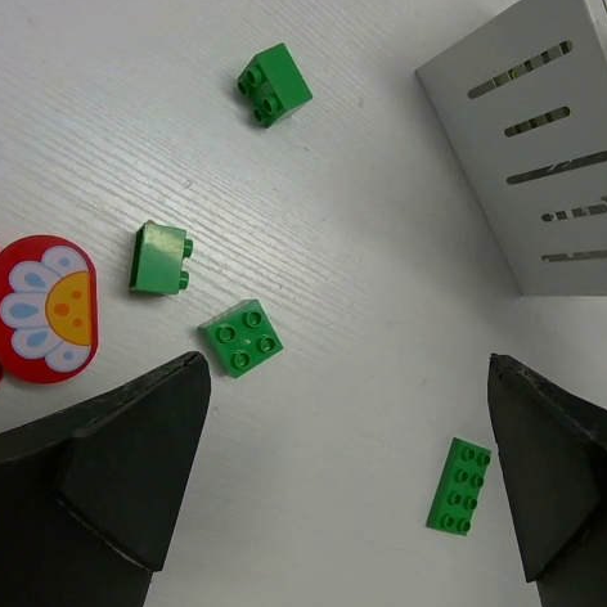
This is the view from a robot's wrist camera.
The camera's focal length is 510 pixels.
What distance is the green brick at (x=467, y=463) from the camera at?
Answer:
0.360 meters
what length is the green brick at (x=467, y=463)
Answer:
0.062 meters
